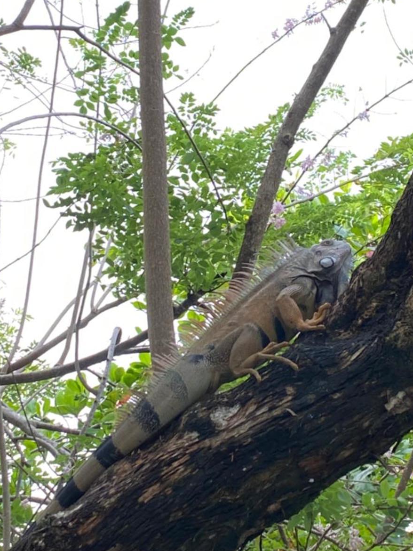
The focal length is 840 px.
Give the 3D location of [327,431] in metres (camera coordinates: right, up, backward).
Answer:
(0.37, -0.47, -2.58)

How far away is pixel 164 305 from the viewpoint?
3.78m

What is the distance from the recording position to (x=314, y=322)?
3.00 meters

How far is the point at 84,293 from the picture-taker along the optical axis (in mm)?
4417

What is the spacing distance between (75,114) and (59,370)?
178 centimetres

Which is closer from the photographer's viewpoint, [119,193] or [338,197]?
[119,193]

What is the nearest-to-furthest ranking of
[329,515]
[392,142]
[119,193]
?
[329,515]
[119,193]
[392,142]

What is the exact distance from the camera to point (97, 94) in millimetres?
5098

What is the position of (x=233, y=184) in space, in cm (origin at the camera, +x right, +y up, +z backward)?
(16, 54, -499)

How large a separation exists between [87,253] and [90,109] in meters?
1.27

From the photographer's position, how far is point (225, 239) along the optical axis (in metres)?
4.80

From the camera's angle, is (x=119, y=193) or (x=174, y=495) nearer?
(x=174, y=495)

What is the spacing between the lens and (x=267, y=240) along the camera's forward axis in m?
5.13

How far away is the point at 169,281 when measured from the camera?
376 cm

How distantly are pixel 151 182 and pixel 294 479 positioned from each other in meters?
1.64

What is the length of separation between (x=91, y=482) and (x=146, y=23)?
2.06 m

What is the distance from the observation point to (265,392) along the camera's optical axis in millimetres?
2757

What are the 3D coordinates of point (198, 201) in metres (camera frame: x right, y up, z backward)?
(-0.05, 0.43, -4.87)

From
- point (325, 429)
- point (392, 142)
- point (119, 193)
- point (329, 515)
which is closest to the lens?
point (325, 429)

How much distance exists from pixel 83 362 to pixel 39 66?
7.18ft

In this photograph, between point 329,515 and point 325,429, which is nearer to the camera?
point 325,429

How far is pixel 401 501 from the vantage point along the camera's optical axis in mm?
3422

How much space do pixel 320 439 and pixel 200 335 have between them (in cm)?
121
